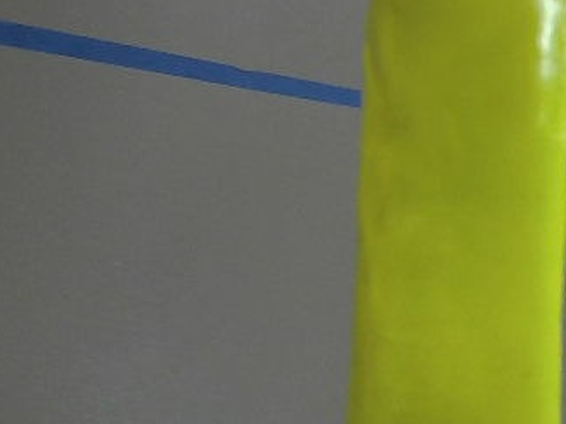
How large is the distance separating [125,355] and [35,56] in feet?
0.469

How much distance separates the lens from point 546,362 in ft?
0.429

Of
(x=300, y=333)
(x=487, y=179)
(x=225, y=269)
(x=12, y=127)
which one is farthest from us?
(x=300, y=333)

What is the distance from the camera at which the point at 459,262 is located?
0.126 metres

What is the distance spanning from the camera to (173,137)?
39.1cm

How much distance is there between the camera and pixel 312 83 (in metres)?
0.430

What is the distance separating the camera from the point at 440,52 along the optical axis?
124 millimetres

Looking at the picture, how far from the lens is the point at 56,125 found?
361mm

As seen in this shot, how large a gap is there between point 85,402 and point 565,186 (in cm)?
30.3

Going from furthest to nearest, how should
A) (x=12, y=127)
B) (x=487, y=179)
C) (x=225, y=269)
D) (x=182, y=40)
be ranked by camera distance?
1. (x=225, y=269)
2. (x=182, y=40)
3. (x=12, y=127)
4. (x=487, y=179)

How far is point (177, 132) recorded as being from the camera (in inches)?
15.43

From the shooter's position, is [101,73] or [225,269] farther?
[225,269]

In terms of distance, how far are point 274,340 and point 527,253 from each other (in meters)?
0.322

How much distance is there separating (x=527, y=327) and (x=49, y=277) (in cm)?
28.0

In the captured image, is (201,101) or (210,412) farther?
(210,412)

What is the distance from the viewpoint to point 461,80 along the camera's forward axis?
0.404 feet

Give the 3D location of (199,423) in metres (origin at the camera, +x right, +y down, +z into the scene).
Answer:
(-0.040, 0.105, 0.420)

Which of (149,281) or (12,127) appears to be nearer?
(12,127)

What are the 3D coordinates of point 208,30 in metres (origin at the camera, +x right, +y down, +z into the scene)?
(-0.036, -0.089, 0.392)

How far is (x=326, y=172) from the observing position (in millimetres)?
443

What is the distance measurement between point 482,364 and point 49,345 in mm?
283

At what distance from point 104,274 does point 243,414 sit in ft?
0.362

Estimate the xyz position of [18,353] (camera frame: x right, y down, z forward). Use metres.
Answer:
(-0.112, 0.060, 0.367)
